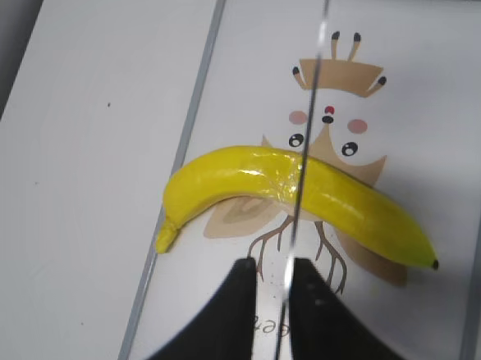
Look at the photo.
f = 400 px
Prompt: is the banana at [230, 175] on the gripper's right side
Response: no

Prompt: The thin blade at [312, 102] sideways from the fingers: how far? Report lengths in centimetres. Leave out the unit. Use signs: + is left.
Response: -3.1

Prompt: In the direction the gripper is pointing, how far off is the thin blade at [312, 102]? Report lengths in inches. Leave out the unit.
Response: 7.4

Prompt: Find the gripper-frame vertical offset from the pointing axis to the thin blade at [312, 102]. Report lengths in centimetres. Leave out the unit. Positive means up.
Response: 2.5

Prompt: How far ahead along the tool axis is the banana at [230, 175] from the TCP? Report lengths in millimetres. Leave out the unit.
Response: 143

